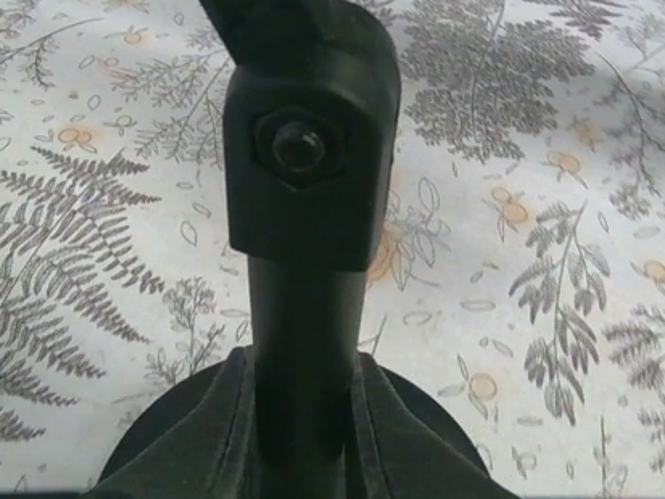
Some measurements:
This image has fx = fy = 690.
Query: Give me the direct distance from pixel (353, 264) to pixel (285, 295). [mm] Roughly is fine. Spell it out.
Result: eleven millimetres
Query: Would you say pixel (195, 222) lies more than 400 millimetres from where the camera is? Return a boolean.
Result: false
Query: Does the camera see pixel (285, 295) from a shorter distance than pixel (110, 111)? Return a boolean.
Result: true
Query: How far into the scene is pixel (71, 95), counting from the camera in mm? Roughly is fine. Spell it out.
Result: three hundred eight millimetres
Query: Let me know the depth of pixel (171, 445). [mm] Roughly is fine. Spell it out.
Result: ninety-two millimetres
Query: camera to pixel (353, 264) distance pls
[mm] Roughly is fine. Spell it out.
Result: ninety-two millimetres
